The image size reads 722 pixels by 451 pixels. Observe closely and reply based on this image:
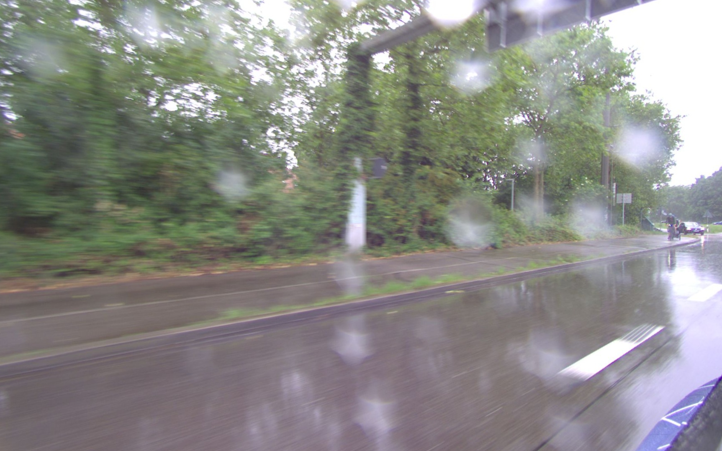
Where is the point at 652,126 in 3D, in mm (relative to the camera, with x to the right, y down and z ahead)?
(28577, -9348, 41929)

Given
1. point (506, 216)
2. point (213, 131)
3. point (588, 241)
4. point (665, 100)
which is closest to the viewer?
point (213, 131)

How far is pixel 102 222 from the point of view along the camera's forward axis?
820cm

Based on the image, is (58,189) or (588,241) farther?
(588,241)

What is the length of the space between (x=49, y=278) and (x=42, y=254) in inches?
18.5

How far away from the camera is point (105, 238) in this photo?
794 centimetres

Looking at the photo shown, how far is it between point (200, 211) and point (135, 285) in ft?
9.70

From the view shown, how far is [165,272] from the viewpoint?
8352mm

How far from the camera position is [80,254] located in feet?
24.4

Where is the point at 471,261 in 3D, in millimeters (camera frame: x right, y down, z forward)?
(3195, 1010, 12253)

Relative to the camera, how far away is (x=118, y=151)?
9583mm

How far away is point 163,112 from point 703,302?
12.1 meters

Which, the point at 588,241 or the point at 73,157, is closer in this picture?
the point at 73,157

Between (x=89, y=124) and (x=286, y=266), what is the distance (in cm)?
511

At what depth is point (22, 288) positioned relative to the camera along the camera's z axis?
6.66 meters

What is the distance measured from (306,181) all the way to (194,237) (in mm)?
3936

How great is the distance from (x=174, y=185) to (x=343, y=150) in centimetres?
510

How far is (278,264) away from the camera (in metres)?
10.3

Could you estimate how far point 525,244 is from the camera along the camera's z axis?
746 inches

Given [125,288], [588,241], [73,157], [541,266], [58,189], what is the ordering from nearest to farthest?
[125,288]
[58,189]
[73,157]
[541,266]
[588,241]

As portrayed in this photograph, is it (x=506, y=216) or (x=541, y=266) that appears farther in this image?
(x=506, y=216)

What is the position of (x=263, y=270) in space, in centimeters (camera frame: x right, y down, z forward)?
(-229, 102, 970)

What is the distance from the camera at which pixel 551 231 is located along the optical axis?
72.0ft
